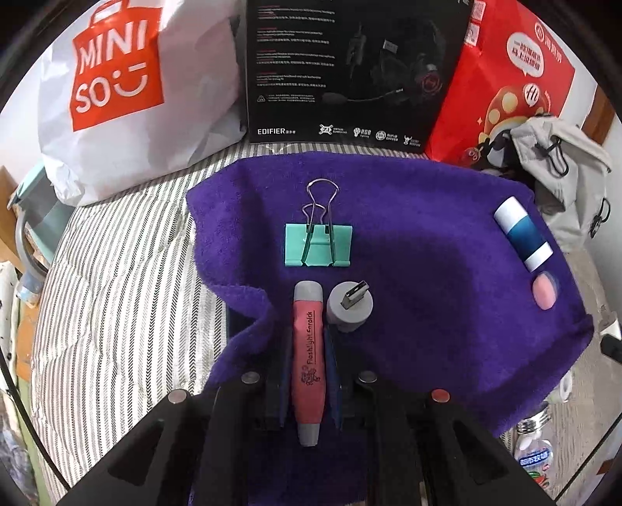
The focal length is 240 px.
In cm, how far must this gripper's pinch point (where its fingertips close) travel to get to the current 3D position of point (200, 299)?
7.1

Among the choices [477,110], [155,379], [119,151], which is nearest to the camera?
[155,379]

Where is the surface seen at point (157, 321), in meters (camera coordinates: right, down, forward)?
(-0.098, 0.033, 0.131)

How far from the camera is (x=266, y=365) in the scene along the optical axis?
0.303ft

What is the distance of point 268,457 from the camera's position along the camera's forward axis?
91mm

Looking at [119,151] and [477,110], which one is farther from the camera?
[477,110]

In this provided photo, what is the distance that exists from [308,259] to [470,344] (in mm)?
127

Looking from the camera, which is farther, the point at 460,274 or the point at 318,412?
the point at 460,274

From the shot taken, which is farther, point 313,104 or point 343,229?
point 313,104

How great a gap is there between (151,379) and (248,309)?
0.09 metres

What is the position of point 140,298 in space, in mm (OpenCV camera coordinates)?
(-116, 20, 137)

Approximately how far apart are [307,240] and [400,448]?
0.388 ft

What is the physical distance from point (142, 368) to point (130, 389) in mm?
19

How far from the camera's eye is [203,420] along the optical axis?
0.212ft

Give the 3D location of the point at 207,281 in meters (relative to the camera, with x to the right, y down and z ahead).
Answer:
(-0.047, 0.006, 0.105)

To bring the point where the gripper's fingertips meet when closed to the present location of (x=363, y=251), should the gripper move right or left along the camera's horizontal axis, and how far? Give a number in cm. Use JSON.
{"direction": "right", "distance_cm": 3.9}

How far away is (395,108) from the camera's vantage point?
0.647 feet

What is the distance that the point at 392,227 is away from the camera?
0.571ft

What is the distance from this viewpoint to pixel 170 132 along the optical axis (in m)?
0.15

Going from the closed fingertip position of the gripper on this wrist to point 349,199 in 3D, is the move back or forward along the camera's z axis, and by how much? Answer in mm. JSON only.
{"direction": "forward", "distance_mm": 48}

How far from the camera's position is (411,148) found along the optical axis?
24.3 cm

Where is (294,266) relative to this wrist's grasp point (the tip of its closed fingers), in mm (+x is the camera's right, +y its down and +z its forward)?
(-8, -37, 19)

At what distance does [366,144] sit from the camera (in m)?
0.24

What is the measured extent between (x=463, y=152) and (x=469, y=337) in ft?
0.73

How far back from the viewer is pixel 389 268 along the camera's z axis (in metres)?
0.15

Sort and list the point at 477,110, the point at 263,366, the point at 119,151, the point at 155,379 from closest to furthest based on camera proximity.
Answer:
the point at 263,366 < the point at 155,379 < the point at 119,151 < the point at 477,110

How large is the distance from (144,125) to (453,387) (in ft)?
0.93
